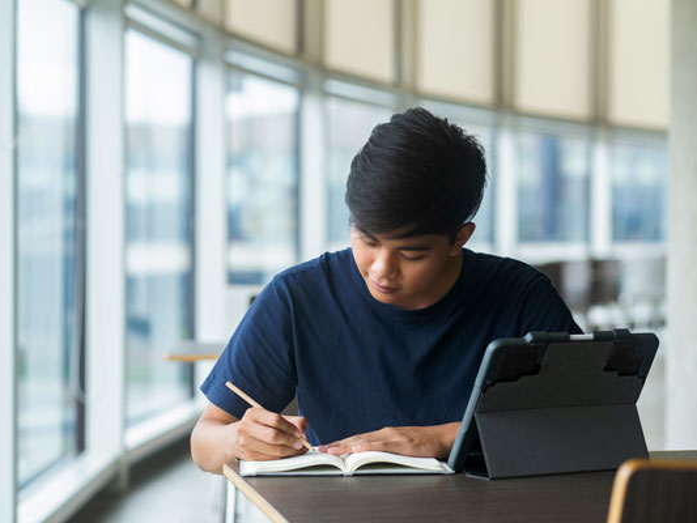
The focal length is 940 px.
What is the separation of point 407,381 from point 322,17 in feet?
16.3

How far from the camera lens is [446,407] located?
1630mm

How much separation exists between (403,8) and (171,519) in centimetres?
489

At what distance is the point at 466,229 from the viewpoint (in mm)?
1545

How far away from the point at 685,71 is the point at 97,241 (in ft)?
8.33

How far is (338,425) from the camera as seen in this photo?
1.65 meters

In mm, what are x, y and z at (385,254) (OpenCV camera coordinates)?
(58, -11, 1484)

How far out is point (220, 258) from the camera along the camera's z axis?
17.4ft

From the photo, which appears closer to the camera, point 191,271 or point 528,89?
point 191,271

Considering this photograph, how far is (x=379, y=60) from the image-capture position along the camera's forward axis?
23.2 feet

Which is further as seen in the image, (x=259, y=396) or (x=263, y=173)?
(x=263, y=173)

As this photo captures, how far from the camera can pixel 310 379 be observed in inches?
65.2

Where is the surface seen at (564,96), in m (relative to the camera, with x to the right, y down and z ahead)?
(2.15, -1.65, 9.40)

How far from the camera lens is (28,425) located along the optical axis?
3.53 m

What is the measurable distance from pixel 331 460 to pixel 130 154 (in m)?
3.44

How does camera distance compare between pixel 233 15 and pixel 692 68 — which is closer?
pixel 692 68

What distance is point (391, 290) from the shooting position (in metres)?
1.54

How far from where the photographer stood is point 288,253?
20.8 ft

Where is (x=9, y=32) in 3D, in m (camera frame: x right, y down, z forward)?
(-1.01, -0.68, 2.80)

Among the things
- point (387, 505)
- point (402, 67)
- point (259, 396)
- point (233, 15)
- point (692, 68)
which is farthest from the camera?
point (402, 67)

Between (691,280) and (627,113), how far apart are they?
6.61m

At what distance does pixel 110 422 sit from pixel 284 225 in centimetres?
243

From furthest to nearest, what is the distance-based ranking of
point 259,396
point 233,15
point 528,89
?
point 528,89 > point 233,15 > point 259,396
